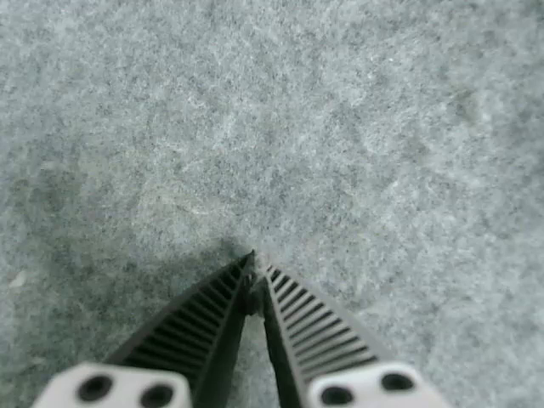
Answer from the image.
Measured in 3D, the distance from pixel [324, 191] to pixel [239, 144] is 3 cm.
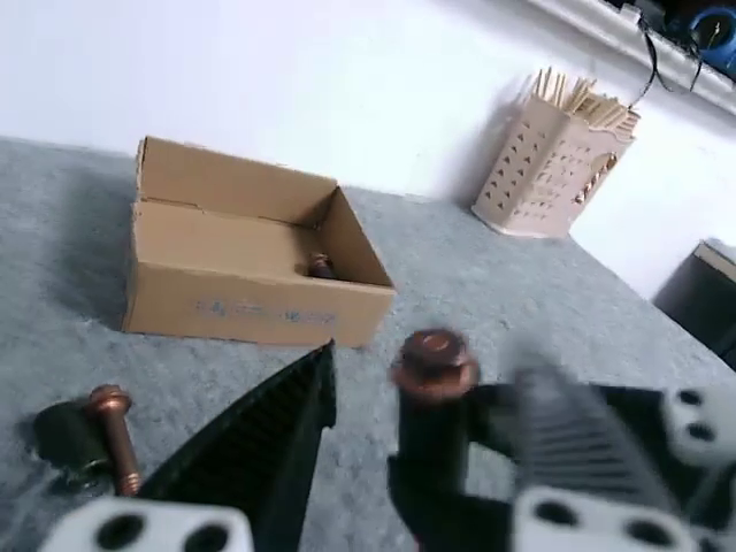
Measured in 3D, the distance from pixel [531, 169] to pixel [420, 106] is 15 cm.
